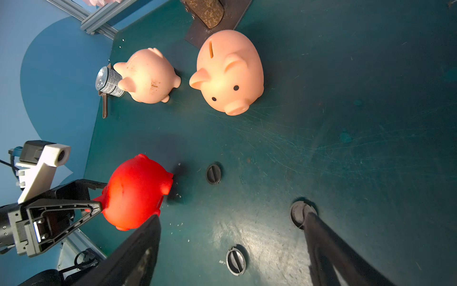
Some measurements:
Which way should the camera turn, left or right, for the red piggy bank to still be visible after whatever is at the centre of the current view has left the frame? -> left
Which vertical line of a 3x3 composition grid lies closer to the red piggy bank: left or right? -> left
